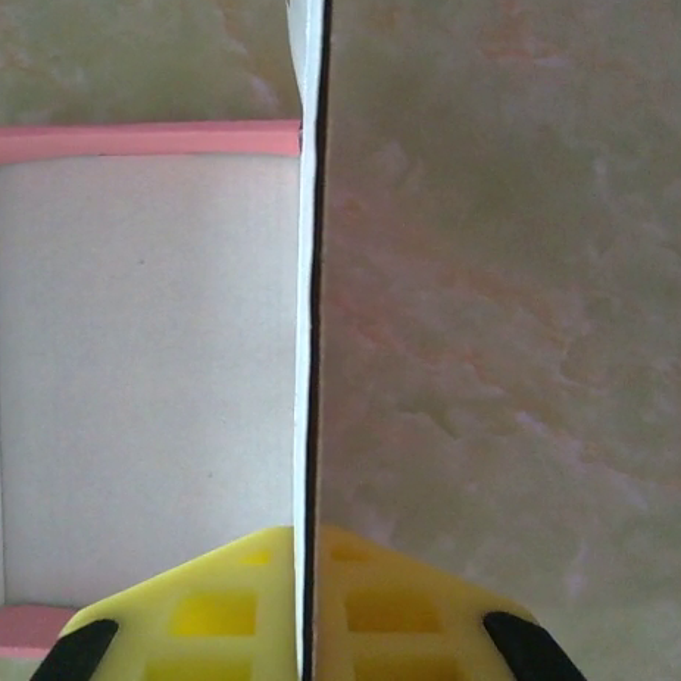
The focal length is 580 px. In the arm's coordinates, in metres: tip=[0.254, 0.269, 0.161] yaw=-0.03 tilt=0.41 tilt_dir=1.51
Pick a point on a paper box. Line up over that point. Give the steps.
Paper box: at (138, 358)
Where the gripper would land: (293, 407)
Error right in the image ≈ -0.064 m
Error up in the image ≈ 0.023 m
Image right, in the arm's axes = (cos(yaw), sin(yaw)) = (cos(-0.03), sin(-0.03)) = (1.000, -0.030)
Image up, in the arm's axes = (-sin(yaw), cos(yaw)) = (0.030, 1.000)
Move = error right × image right + error up × image up = -0.064 × (1.000, -0.030) + 0.023 × (0.030, 1.000) = (-0.063, 0.025) m
Target = tip + move = (0.254, 0.269) + (-0.063, 0.025) = (0.191, 0.294) m
Distance to move = √((-0.063)² + 0.025²) = 0.068 m
Lined up before the move (within 0.02 m)? 0.068 ≥ 0.02, so no
